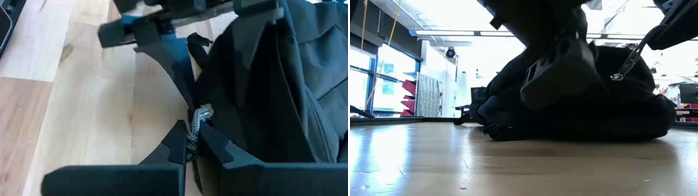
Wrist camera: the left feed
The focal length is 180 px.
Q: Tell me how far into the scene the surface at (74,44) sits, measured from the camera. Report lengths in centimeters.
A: 22.0 cm
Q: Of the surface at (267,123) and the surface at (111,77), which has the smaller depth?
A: the surface at (267,123)
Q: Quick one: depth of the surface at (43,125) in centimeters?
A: 17.2 cm
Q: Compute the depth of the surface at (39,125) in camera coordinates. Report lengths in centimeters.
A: 17.1 cm
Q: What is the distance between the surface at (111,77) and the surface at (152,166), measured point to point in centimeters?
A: 20.0 cm
